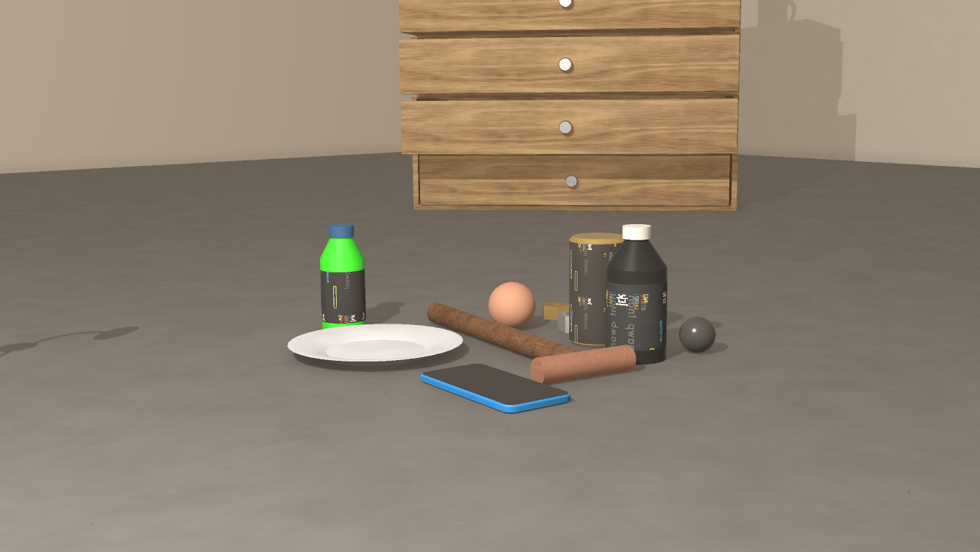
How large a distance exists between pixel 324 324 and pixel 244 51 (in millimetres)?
3278

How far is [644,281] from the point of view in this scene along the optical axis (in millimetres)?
1253

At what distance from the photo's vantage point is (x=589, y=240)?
4.356ft

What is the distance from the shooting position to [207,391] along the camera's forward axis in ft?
3.86

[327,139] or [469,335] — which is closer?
[469,335]

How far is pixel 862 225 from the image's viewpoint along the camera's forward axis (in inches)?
94.65

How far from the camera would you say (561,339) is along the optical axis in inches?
54.87

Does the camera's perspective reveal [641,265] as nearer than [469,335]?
Yes

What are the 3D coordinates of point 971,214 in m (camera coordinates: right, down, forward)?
(1.024, -0.130, 2.575)

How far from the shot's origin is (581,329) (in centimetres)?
134.6

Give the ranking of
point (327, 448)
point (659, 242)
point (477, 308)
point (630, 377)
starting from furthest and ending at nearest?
1. point (659, 242)
2. point (477, 308)
3. point (630, 377)
4. point (327, 448)

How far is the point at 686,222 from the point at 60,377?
1.53 m

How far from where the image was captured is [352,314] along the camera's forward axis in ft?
4.67

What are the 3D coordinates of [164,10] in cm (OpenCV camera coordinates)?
(-115.5, -94.1, 429.9)

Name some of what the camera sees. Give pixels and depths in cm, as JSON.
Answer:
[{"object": "nut", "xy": [554, 309], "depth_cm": 150.2}, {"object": "bottle", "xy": [637, 297], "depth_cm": 125.6}]

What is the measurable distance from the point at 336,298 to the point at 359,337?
0.207 feet

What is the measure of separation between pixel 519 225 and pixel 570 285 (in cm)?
111.2

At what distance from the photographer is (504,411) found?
108.8 cm
